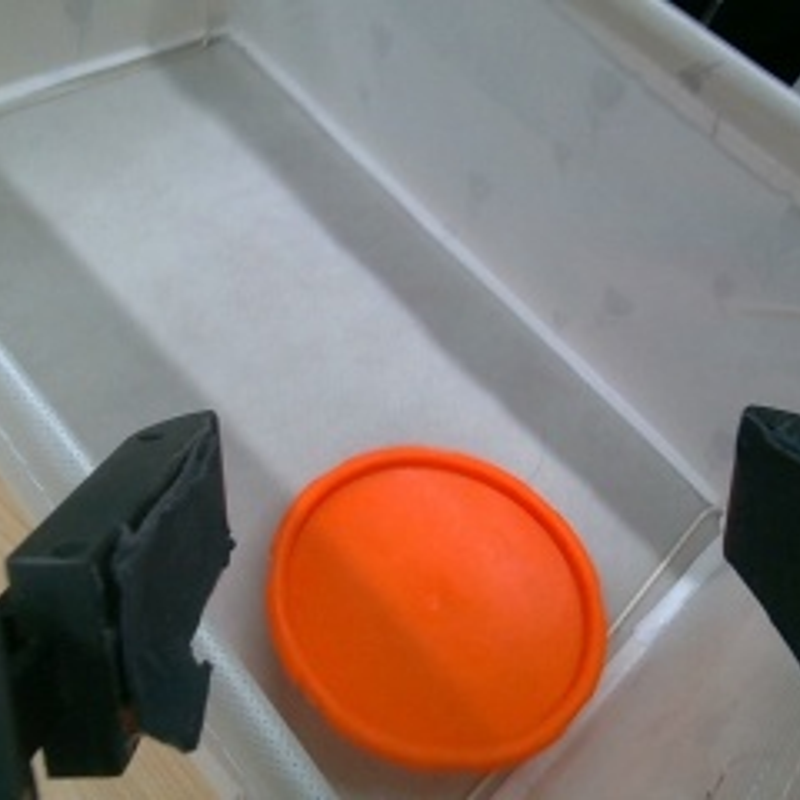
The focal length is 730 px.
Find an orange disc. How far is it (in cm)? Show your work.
Pixel: (435, 601)
Edge pixels: (268, 610), (605, 610)
Apparent size = 605 - 268 = 337 px
True size ≈ 13.8 cm
Depth = focal length · true size / apparent size = 730 · 13.8 / 337 = 29.9 cm
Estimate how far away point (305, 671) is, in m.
0.272
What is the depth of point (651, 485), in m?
0.387
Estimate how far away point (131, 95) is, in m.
0.447
